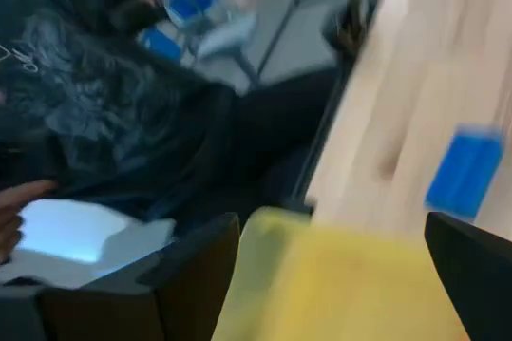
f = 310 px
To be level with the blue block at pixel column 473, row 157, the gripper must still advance 11cm.
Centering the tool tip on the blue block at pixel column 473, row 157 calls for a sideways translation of 11cm right.
